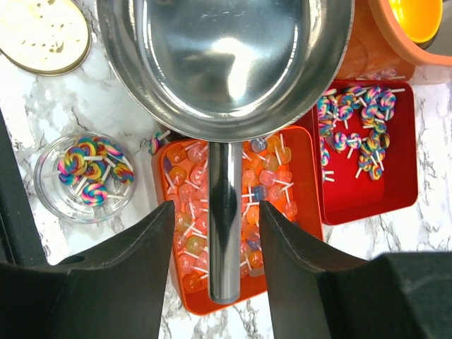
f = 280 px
Tell me the along-axis distance from the gripper's tips to the orange tray at (297, 138). (in centimetres) Number only.
17.8

Is the scoop at (227, 72) inside 10 cm of the manipulator's finger tips?
yep

How much more forward travel do the fingers need to be level with the gold-lined tin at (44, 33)? (in centimetres) Number only.
19.8

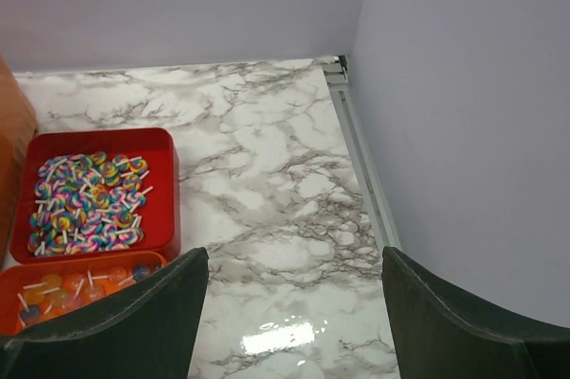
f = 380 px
Tell me the along-axis distance from the gripper's tips to the orange bin at (17, 277). (in centimetres) Number only.
13.9

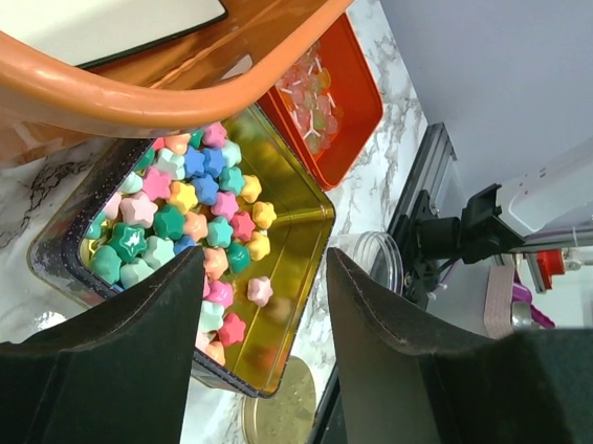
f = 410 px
Tell me the along-axis distance from the gripper's tips to the orange bin at (353, 89). (in centimetres) Number only.
33.1

